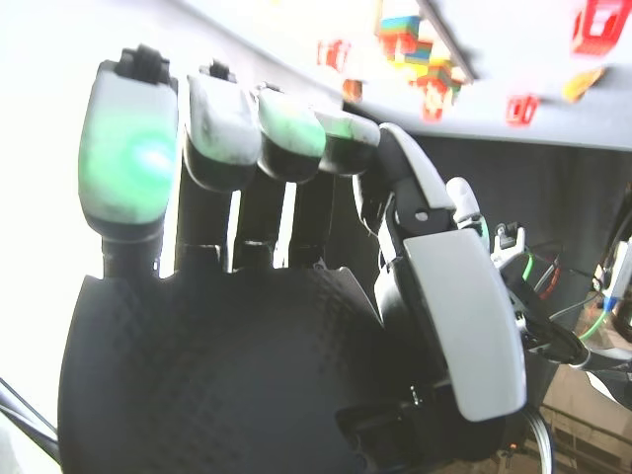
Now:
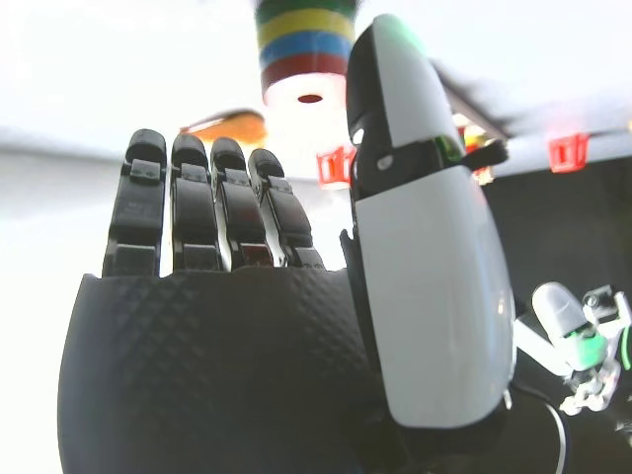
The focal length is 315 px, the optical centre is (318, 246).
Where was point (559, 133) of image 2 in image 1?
[516, 91]
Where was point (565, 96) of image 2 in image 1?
[512, 37]
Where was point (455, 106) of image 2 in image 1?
[426, 12]
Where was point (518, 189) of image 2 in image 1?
[486, 155]
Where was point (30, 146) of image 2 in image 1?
out of view
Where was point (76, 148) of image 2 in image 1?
out of view
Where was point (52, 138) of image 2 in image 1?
out of view
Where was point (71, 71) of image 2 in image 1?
out of view
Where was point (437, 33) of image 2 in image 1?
out of view
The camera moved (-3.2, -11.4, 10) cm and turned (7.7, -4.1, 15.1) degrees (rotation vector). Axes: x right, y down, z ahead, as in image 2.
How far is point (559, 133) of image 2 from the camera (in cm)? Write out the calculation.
In image 1: (516, 91)
Lens distortion: too large to triangulate
Depth ≈ 38.1 cm
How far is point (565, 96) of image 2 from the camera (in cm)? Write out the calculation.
In image 1: (512, 37)
Lens distortion: too large to triangulate
Depth ≈ 26.1 cm
